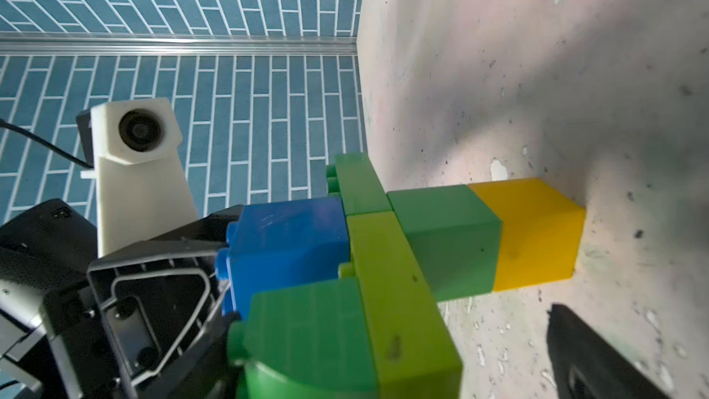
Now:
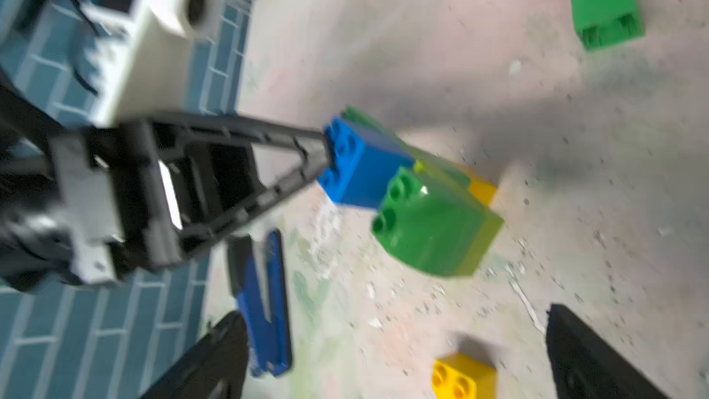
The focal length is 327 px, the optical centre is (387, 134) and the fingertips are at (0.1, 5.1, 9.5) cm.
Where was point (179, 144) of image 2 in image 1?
[112, 291]
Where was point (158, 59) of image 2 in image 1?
[137, 189]
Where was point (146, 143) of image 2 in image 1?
[94, 296]
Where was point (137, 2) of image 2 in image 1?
[94, 151]
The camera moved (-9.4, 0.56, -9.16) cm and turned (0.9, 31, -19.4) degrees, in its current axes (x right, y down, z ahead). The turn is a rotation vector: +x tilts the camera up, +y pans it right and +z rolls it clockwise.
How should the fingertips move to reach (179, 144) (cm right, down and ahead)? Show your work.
Same point in image 1: (112, 291)
Lens distortion: small
Corrected for the turn = (112, 291) rotated by (-0.9, -31, 19.4) degrees = (-741, 227)
Parallax in x = -741 - 179 = -920 px
Pixels from centre = -741 - 387 = -1128 px
Depth = (focal length * move right - pixels from centre * move ahead) / parallax = (327 * (-9.4) - (-1128) * (-9.16)) / (-920) = (-3073.8 - 10332.48) / (-920) = -13406.28 / (-920) = 14.6 cm
Right of the camera = (x - centre x) * depth / focal length = (179 - 387) * 14.6 / 327 = -9.3 cm
Down from the camera = (y - centre y) * depth / focal length = (144 - 134) * 14.6 / 327 = 0.4 cm
From the fingertips = (right, down, depth) - fingertips = (-9.3, 0.4, 14.6) - (0.1, 5.1, 9.5) = (-9.4, -4.7, 5.1) cm
Between the fingers? no
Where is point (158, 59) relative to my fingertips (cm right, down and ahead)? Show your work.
Same point in image 1: (137, 189)
Lens distortion: small
Corrected for the turn = (137, 189) rotated by (-0.9, -31, 19.4) degrees = (-453, 20)
Parallax in x = -453 - 158 = -611 px
Pixels from centre = -453 - 387 = -840 px
Depth = (focal length * move right - pixels from centre * move ahead) / parallax = (327 * (-9.4) - (-840) * (-9.16)) / (-611) = (-3073.8 - 7694.4) / (-611) = -10768.2 / (-611) = 17.6 cm
Right of the camera ~ -12.4 cm
Down from the camera ~ -3.8 cm
From the fingertips = (right, down, depth) - fingertips = (-12.4, -3.8, 17.6) - (0.1, 5.1, 9.5) = (-12.5, -8.9, 8.1) cm
Between the fingers? no
